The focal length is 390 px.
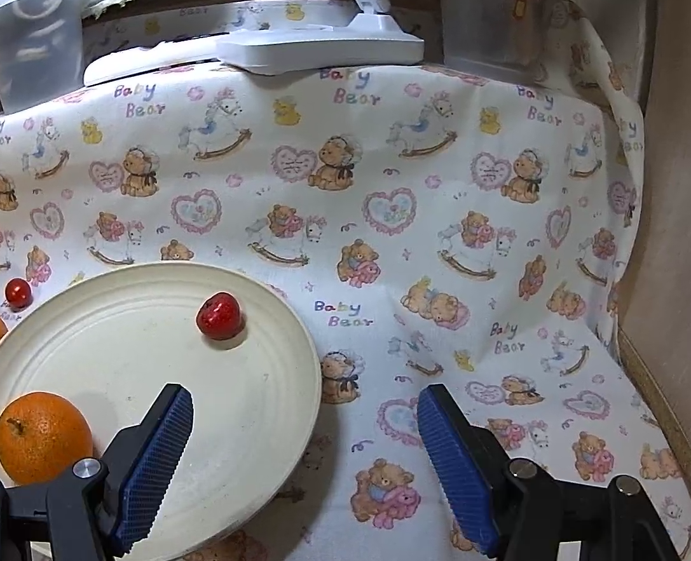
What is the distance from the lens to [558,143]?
0.23 meters

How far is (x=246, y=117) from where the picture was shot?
0.22m

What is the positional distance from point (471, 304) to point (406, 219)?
0.07 meters

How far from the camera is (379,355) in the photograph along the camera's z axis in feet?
0.73

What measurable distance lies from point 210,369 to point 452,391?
0.478ft

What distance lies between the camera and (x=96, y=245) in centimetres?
25.6

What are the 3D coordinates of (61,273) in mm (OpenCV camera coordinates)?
(-228, -7, 255)

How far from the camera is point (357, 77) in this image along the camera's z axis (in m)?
0.21

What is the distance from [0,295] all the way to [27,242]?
55 millimetres

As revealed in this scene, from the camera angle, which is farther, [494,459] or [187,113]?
[187,113]

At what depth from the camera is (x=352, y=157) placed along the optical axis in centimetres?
24.0

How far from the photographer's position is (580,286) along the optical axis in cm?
28.8

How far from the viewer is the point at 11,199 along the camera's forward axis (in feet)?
0.73

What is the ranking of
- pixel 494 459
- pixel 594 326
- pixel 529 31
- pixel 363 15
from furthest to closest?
pixel 594 326 → pixel 363 15 → pixel 529 31 → pixel 494 459

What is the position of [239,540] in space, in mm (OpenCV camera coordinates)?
(-41, 107, 130)

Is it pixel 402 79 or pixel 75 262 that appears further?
pixel 75 262

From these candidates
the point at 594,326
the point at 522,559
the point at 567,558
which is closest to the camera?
the point at 522,559

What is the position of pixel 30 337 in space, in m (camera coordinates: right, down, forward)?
(-0.194, 0.035, 0.182)

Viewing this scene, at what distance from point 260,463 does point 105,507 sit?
0.10 meters

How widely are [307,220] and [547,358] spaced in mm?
206

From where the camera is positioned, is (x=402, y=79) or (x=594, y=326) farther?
(x=594, y=326)

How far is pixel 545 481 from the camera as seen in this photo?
6.8 cm

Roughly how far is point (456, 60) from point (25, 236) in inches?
14.47
